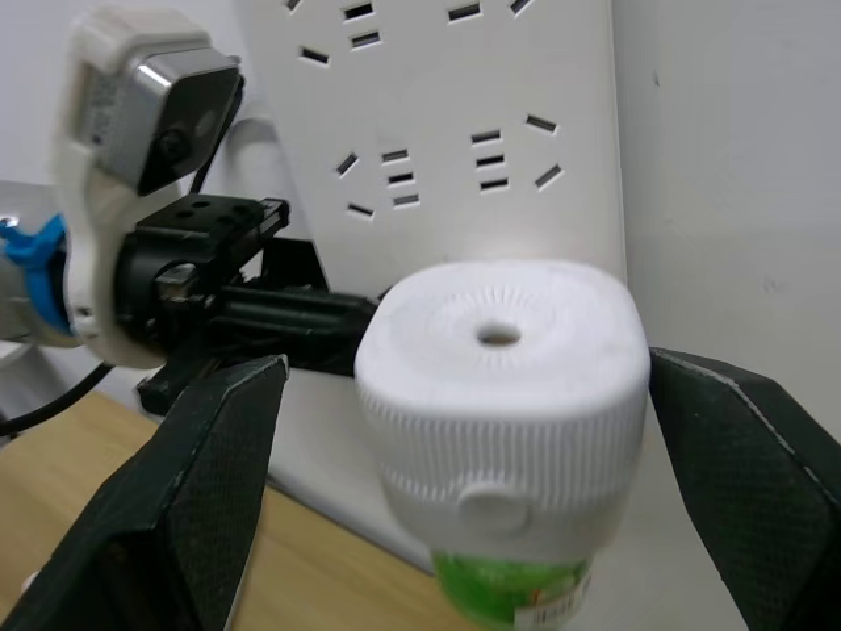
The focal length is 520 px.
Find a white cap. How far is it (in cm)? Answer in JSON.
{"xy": [503, 368], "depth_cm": 9.2}
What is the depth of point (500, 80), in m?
0.12
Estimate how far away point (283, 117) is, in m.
0.13
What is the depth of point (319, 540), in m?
0.39
